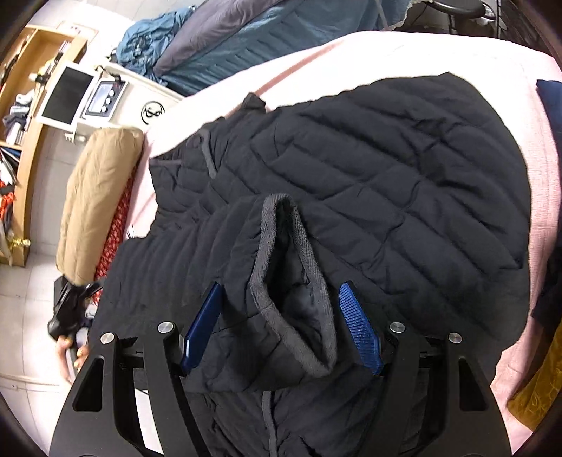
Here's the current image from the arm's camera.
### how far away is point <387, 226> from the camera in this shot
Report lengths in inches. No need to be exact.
around 5 inches

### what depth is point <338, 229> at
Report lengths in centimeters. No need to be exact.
around 13 centimeters

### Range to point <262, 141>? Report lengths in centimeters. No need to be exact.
around 16 centimeters

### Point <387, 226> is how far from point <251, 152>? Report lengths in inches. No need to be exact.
around 5 inches

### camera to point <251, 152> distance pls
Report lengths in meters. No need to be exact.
around 0.16 meters

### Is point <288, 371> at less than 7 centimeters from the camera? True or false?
false

